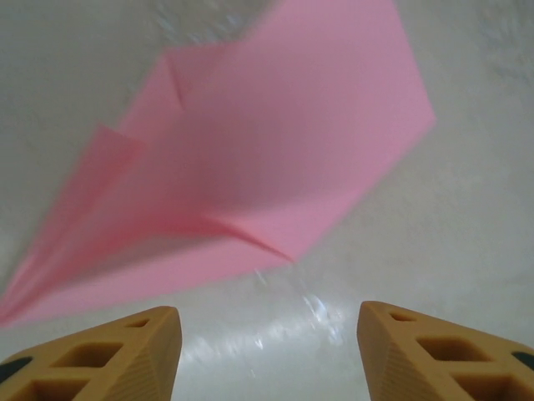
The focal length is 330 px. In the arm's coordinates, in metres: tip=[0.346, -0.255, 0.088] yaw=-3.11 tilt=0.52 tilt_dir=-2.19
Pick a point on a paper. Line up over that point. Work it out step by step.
Paper: at (249, 142)
Where the gripper would land: (219, 261)
Offset right in the image ≈ 0.014 m
Offset up in the image ≈ 0.059 m
Image right, in the arm's axes = (cos(yaw), sin(yaw)) = (cos(-3.11), sin(-3.11)) = (-1.000, -0.032)
Image up, in the arm's axes = (-sin(yaw), cos(yaw)) = (0.032, -1.000)
Move = offset right × image right + offset up × image up = 0.014 × (-1.000, -0.032) + 0.059 × (0.032, -1.000) = (-0.012, -0.059) m
Target = tip + move = (0.346, -0.255) + (-0.012, -0.059) = (0.334, -0.314) m
Length of the move = √((-0.012)² + (-0.059)²) = 0.060 m
Lined up before moving (within 0.02 m)? 0.060 ≥ 0.02, so no
